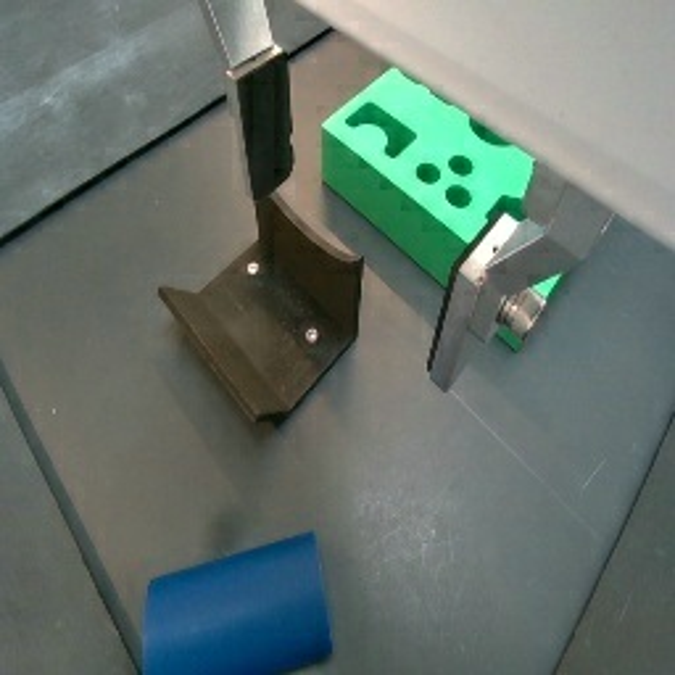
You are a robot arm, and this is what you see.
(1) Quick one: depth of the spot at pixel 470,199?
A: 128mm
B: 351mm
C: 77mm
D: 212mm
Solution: B
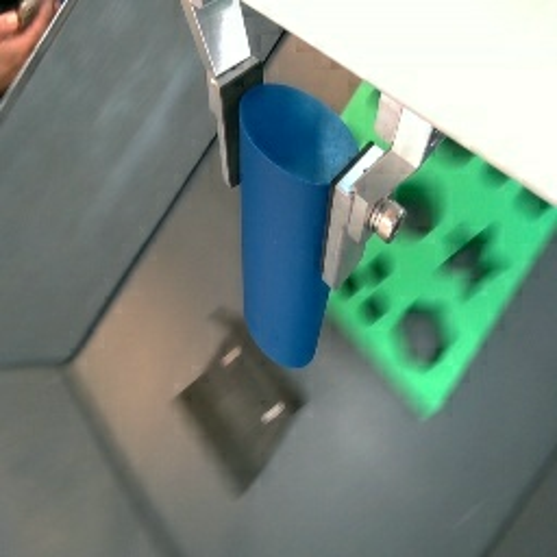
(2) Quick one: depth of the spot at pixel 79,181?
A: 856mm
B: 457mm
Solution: B
